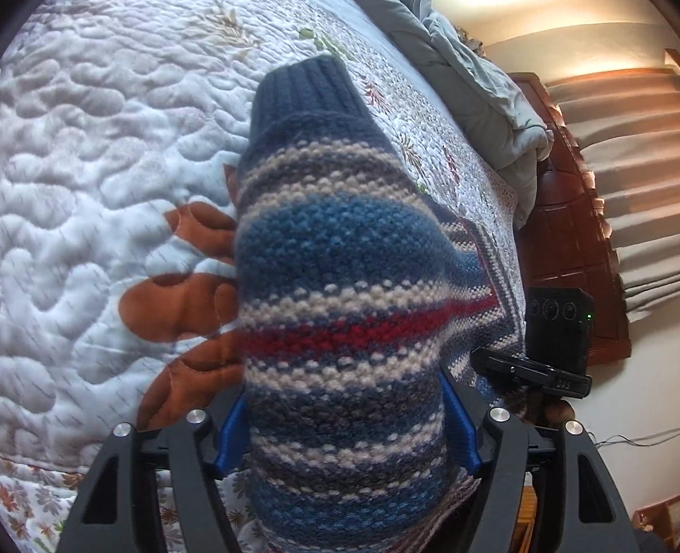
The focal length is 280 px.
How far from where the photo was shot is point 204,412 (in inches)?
2.80

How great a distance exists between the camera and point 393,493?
66 millimetres

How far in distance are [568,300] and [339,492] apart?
0.240 metres

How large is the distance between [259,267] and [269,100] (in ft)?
0.269

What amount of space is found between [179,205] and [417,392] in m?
0.133

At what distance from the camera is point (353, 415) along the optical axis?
71 millimetres

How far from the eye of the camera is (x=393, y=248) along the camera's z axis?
8.4cm

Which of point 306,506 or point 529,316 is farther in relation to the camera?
point 529,316

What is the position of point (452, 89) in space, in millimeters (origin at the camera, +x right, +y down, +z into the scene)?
(365, -625, 711)

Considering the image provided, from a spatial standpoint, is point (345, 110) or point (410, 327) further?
point (345, 110)

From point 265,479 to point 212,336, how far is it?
0.068 metres

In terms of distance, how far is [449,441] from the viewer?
0.078 meters

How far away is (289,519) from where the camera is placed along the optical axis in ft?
0.215

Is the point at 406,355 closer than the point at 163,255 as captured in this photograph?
Yes

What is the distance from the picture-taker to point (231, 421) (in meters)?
0.073

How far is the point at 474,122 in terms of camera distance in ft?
2.546

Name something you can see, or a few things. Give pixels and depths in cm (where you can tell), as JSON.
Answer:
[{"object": "dark wooden headboard", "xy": [569, 234], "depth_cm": 99.2}, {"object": "grey duvet", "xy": [483, 85], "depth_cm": 68.6}, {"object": "white floral quilt", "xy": [77, 206]}, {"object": "folded knitted sweater", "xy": [339, 261], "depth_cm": 7.9}]

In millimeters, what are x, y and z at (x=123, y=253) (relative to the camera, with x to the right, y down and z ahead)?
(-94, -11, 93)
